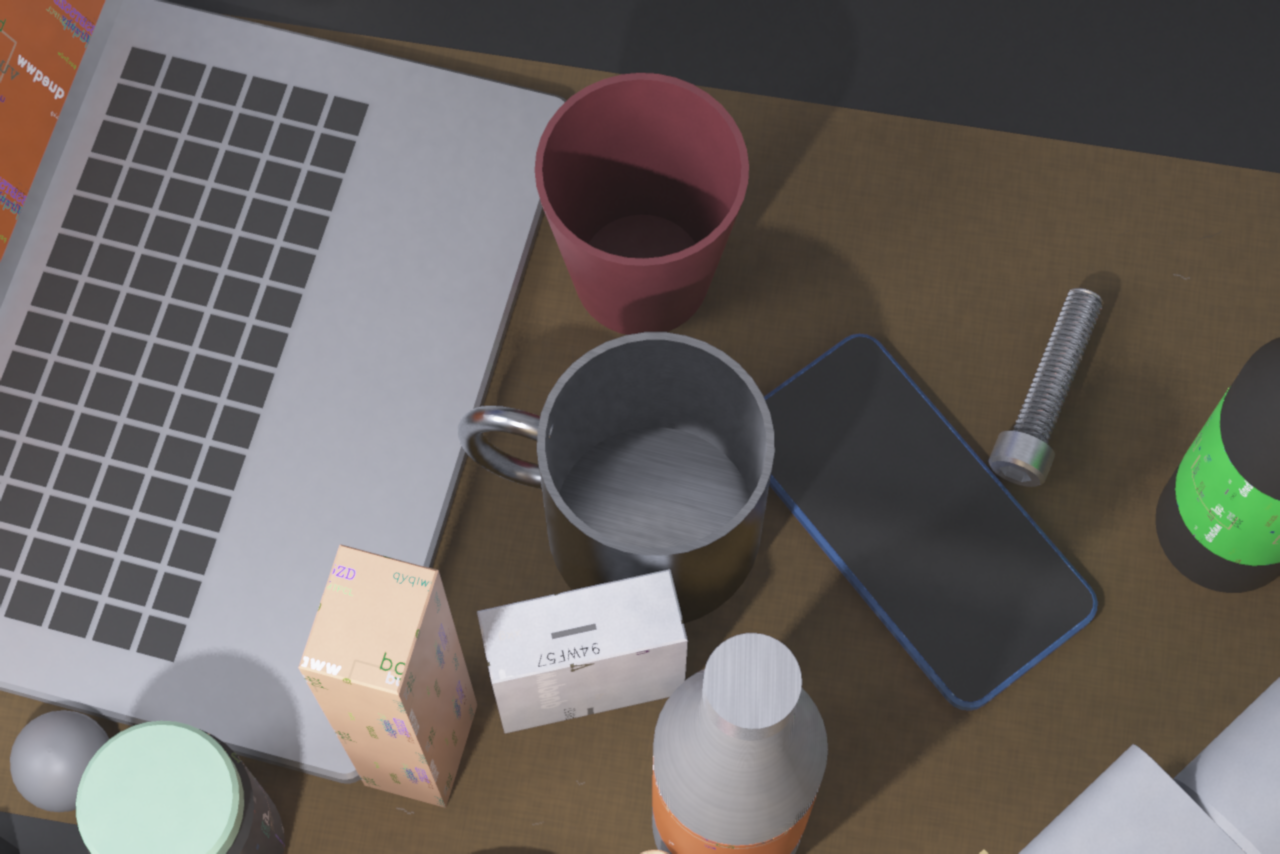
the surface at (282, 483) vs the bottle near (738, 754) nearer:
bottle near (738, 754)
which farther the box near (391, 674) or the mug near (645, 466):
mug
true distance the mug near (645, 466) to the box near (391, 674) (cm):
25
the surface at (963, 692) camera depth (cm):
93
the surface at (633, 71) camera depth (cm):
104
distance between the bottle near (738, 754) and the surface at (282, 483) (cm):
30
